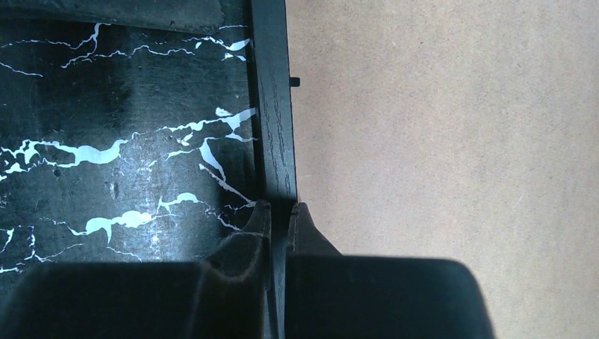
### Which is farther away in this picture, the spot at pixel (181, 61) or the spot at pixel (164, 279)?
spot at pixel (181, 61)

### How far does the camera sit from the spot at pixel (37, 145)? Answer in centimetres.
13.1

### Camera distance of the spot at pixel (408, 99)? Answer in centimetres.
15.8

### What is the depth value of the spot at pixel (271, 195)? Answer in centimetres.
14.6

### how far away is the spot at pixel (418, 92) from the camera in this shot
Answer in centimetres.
15.8

